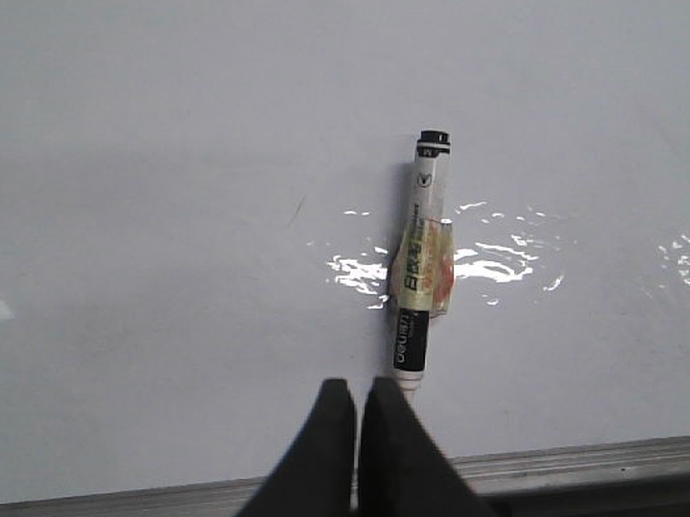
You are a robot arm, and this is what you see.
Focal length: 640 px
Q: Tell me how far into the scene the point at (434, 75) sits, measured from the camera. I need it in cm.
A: About 30.4 cm.
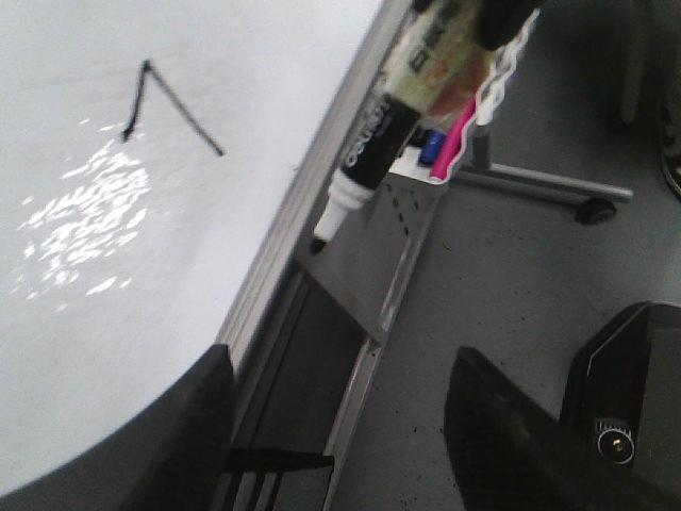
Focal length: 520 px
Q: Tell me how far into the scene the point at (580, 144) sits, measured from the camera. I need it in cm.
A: About 114.1 cm.
